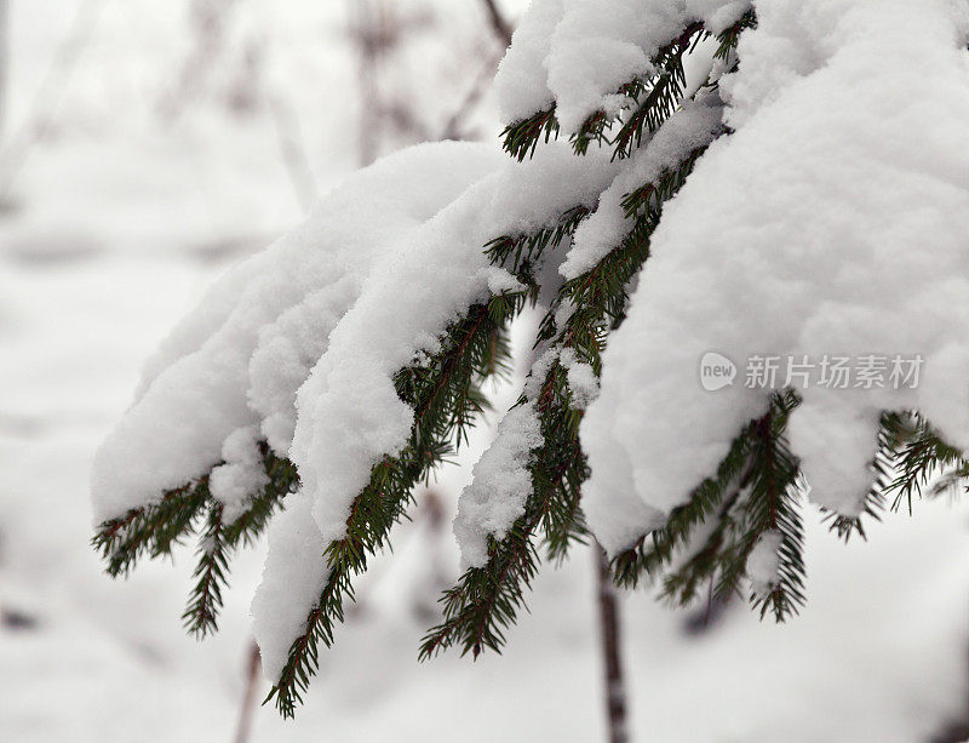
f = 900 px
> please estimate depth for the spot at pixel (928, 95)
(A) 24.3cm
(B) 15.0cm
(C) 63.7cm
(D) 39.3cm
D
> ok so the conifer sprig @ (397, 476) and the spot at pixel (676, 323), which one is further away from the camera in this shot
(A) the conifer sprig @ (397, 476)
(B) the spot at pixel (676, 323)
A
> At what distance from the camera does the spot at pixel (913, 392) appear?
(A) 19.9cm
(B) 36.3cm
B
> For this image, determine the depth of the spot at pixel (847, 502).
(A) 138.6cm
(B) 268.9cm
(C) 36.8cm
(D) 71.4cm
C
